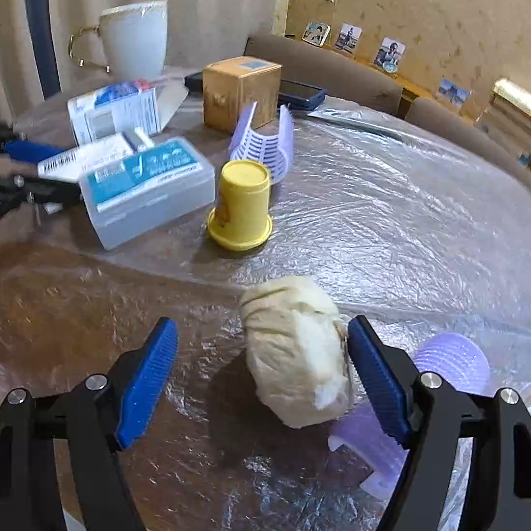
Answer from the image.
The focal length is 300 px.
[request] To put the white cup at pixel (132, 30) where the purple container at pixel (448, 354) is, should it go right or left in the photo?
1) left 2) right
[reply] 2
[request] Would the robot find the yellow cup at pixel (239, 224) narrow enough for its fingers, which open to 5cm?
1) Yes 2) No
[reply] 1
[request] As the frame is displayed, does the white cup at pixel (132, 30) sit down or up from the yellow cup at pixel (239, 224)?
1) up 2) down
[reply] 1
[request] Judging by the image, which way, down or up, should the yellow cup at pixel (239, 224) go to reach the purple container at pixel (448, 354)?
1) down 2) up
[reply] 1
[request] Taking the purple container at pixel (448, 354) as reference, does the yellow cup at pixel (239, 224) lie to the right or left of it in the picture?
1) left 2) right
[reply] 1
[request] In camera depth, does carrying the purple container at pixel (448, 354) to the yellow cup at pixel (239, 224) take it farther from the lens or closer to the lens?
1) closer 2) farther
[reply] 2
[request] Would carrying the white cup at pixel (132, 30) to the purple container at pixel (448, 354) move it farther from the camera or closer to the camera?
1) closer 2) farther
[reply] 1
